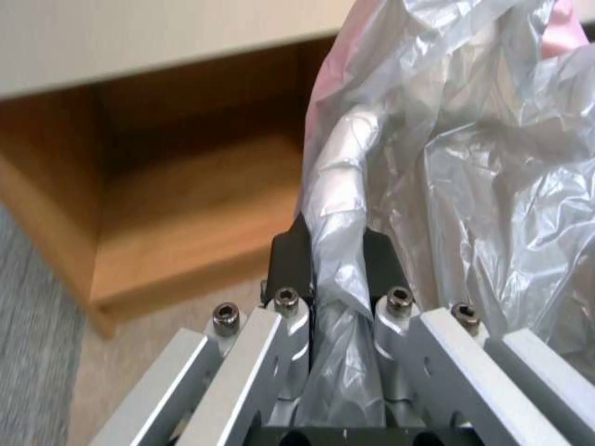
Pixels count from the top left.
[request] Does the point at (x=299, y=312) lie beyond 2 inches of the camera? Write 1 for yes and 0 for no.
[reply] 1
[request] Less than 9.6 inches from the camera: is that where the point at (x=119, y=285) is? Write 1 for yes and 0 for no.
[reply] 0
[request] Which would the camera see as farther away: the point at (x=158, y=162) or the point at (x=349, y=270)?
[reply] The point at (x=158, y=162)
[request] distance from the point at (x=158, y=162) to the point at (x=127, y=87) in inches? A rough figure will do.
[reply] ~5 inches
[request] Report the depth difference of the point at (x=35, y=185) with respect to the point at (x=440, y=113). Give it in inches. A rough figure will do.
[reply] ~6 inches
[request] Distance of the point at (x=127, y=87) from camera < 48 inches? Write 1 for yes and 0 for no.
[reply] 1
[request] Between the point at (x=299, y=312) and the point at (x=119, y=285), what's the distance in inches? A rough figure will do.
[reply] ~15 inches
